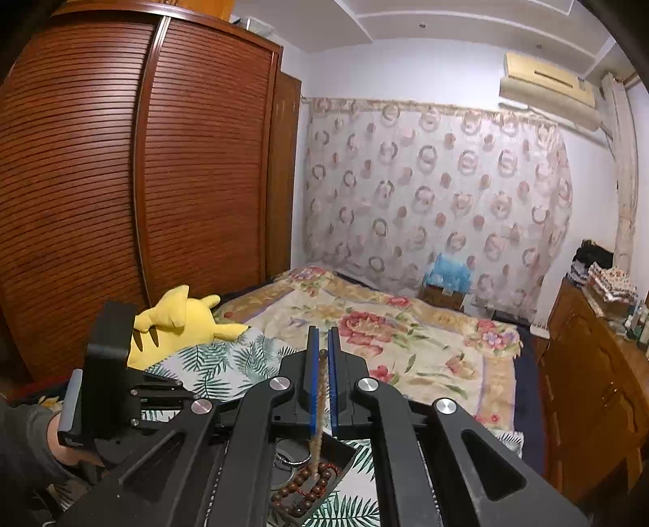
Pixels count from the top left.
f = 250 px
- depth of the wooden wardrobe at column 122, row 183: 667 mm
- larger camera distance point column 119, row 177 or point column 257, row 74: point column 257, row 74
- estimated depth of point column 385, row 305: 1309 mm
- range to point column 440, row 252: 1832 mm
- point column 489, row 338 depth (from camera): 1020 mm
